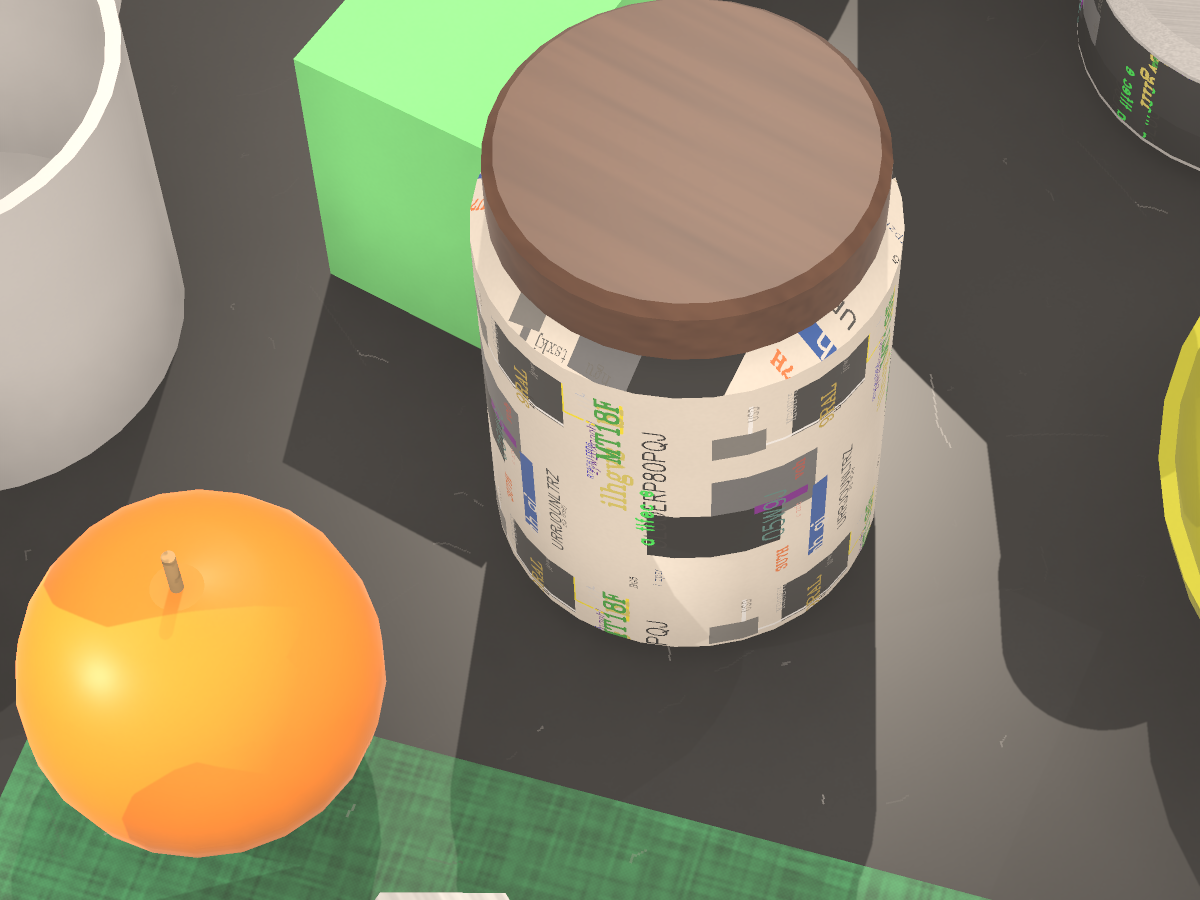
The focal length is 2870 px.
Prompt: Let me know whether the jar at (686, 316) is farther from the camera than 300 millimeters. (Y/N)
Response: Y

Prompt: What is the distance between the surface at (211, 399) and the surface at (843, 539), measured point to point (mm)? No need to be exact. Number only.
Response: 138

Prompt: Can you tell how far the surface at (576, 205) is from the camera (mm)? No need to be exact. Number only.
Response: 476

